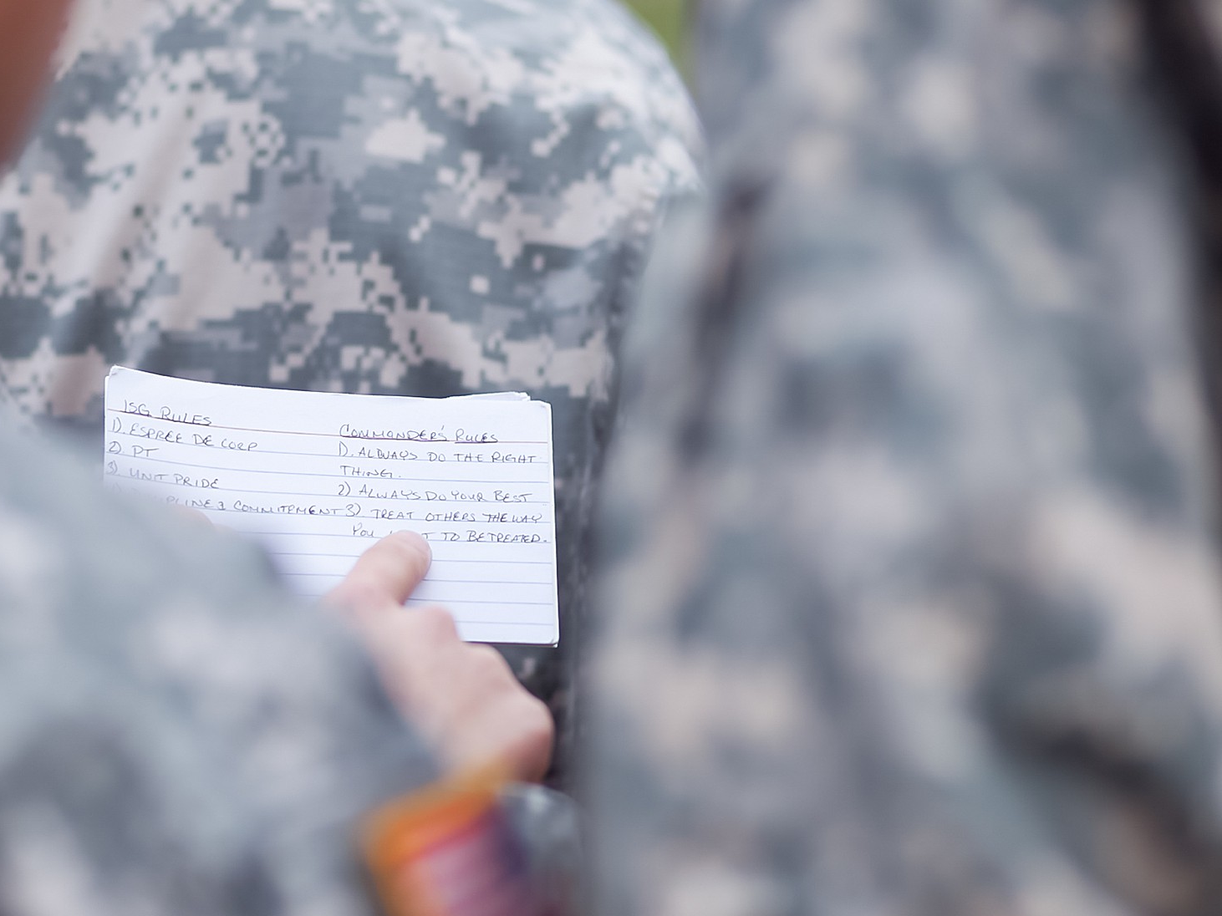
Query: Work out how far the index card is from the camera's viewpoint. Roughly is fine.
Result: 80 centimetres
Query: Along its longest axis, how long is the index card? Roughly is fine.
Result: 13 centimetres
